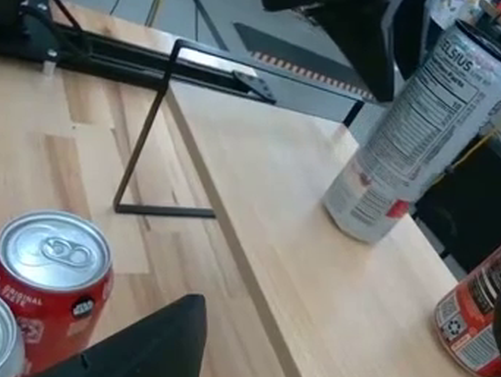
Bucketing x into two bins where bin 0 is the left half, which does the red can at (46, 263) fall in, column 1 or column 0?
Column 0
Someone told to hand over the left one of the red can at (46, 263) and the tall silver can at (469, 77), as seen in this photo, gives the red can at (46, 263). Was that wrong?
No
